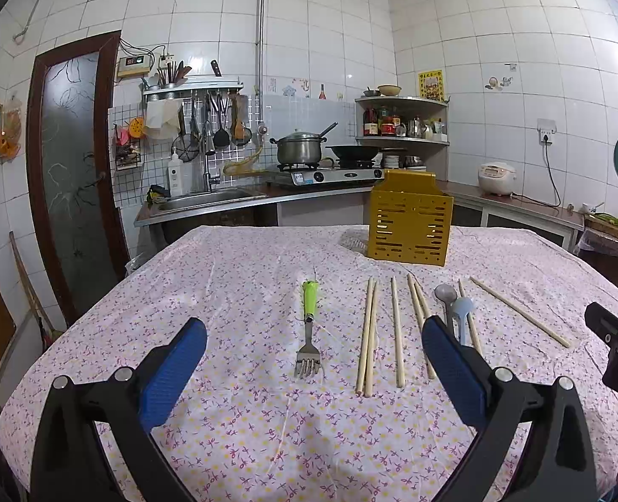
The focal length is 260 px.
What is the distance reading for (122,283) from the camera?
36.9cm

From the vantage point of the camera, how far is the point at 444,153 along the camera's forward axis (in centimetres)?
178.9

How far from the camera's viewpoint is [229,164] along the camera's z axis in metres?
1.439

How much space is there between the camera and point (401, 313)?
1.039 feet

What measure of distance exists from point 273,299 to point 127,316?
213 millimetres

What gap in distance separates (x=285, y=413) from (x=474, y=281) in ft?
1.188

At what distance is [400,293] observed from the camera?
1.191 ft

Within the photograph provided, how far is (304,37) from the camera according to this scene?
1424 millimetres

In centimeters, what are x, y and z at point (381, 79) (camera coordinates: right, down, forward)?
(62.5, -148.8, 186.5)

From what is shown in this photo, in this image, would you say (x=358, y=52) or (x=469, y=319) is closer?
(x=469, y=319)

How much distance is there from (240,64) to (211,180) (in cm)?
78.6

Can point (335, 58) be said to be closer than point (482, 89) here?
No

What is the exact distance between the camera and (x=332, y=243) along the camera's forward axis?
54.5 centimetres

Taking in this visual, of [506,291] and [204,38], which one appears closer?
[506,291]

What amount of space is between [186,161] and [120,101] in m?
0.590

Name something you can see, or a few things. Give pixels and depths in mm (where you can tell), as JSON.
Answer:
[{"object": "light blue spoon", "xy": [463, 311], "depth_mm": 289}, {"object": "pot", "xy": [300, 148], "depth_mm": 1291}, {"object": "yellow slotted utensil holder", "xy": [410, 218], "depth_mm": 434}, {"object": "door", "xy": [76, 167]}, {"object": "sink", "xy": [203, 199]}, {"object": "grey spoon", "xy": [444, 294], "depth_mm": 332}]

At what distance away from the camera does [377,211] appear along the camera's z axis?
448 mm

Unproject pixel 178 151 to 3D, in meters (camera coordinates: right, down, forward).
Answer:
(-0.741, -0.562, 1.276)
